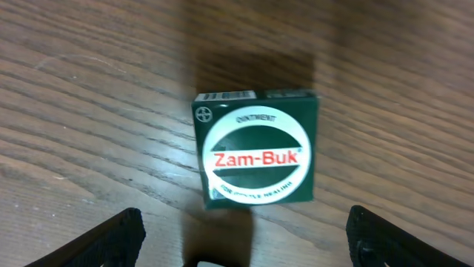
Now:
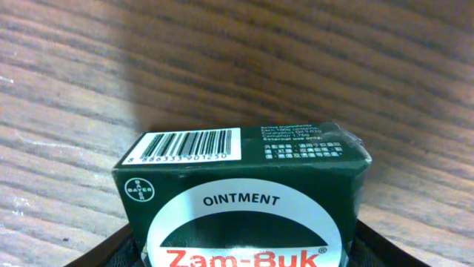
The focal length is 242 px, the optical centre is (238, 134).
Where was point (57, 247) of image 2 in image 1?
[123, 185]
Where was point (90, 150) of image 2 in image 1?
[160, 115]
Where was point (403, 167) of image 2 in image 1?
[343, 131]
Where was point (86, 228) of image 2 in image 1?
[146, 171]
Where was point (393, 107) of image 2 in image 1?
[333, 93]
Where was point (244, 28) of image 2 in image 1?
[254, 49]
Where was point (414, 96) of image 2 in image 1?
[344, 88]
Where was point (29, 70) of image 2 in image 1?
[135, 66]
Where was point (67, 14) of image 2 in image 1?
[163, 38]
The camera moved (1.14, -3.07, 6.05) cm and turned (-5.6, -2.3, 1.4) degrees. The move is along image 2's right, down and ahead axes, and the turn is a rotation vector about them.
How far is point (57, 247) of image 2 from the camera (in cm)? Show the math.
In image 1: (123, 185)
Lens distortion: small
Corrected for the turn = (123, 185) rotated by (5.6, 2.3, -1.4) degrees = (137, 163)
Parallax in y = 163 - 247 = -84 px
Pixels from centre = 163 - 134 = 29 px
Depth = (focal length × move down - pixels from centre × move ahead) / parallax = (242 × (-3.07) - 29 × 6.05) / (-84) = (-742.94 - 175.45) / (-84) = -918.39 / (-84) = 10.9 cm
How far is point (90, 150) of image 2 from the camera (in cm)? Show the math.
In image 1: (160, 115)
Lens distortion: small
Corrected for the turn = (160, 115) rotated by (5.6, 2.3, -1.4) degrees = (169, 93)
Parallax in x = 169 - 90 = 79 px
Pixels from centre = 169 - 238 = -69 px
Depth = (focal length × move right - pixels from centre × move ahead) / parallax = (242 × 1.14 - (-69) × 6.05) / 79 = (275.88 - (-417.45)) / 79 = 693.33 / 79 = 8.8 cm
